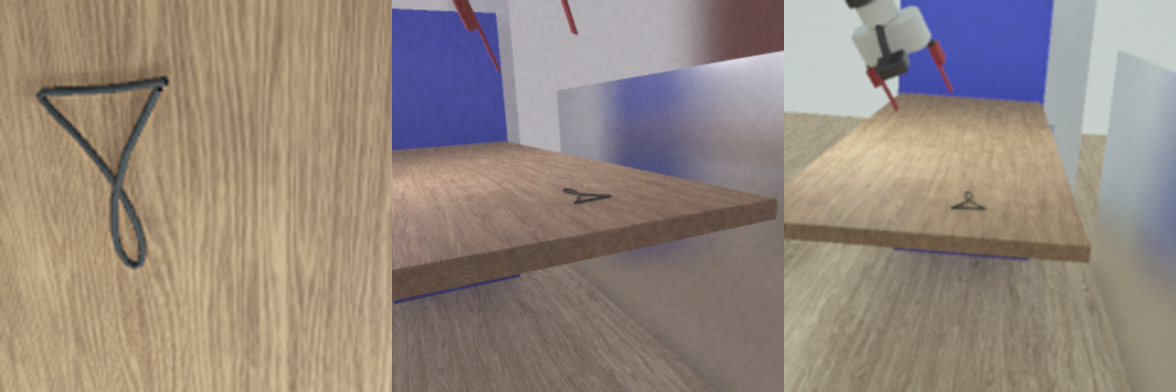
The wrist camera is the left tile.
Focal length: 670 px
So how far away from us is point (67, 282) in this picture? Around 37.5 cm.
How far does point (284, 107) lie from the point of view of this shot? Point (284, 107) sits about 28.4 cm away.
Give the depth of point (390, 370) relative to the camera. 34.6 cm or so.
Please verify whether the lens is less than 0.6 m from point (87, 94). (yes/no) yes
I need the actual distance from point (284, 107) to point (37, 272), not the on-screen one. Just about 17.7 cm.
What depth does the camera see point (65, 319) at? Roughly 39.3 cm.
